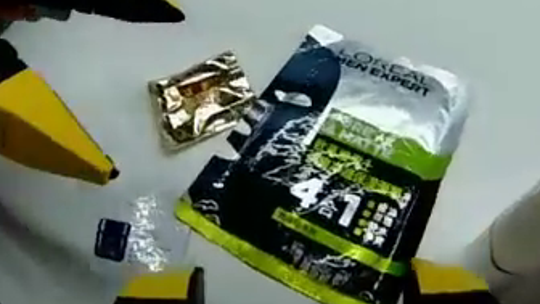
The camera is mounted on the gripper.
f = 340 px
Tell me the width of the gold sachet at (x=200, y=95) in the real world. In cm, please. Just the number. 6.3
